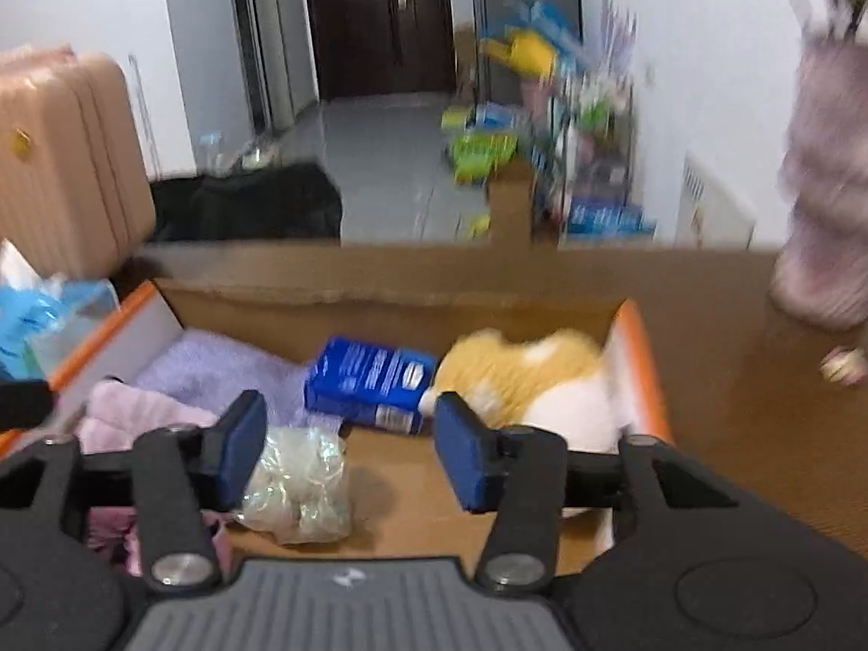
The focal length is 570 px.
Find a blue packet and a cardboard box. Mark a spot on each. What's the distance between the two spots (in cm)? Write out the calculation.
Blue packet: at (368, 382), depth ≈ 33.9 cm
Cardboard box: at (388, 307), depth ≈ 35.9 cm
Difference in the image plane ≈ 4.6 cm
Depth difference = 35.9 - 33.9 = 2.0 cm
Distance = sqrt(difference in the image plane^2 + depth difference^2) = sqrt(4.6^2 + 2.0^2) = 5.0 cm
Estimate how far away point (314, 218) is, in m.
1.182
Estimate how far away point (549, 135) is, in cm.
214.2
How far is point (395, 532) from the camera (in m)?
0.272
